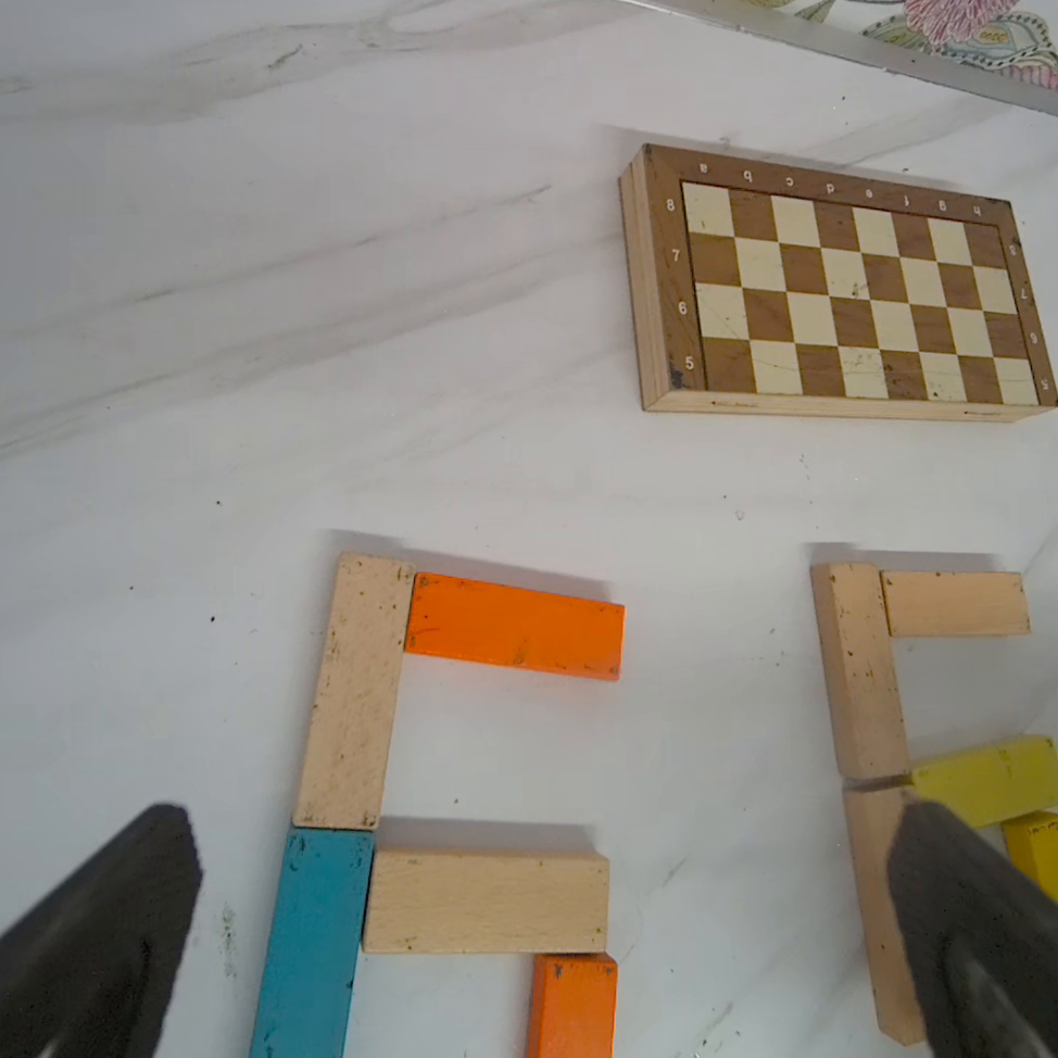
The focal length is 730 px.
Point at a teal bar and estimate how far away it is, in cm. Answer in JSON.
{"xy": [322, 897], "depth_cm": 24.7}
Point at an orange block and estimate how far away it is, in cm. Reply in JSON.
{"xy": [474, 621], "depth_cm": 28.8}
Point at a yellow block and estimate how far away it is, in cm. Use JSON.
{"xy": [1003, 780], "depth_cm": 34.3}
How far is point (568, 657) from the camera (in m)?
0.30
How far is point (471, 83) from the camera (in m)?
0.37
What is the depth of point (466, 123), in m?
0.37
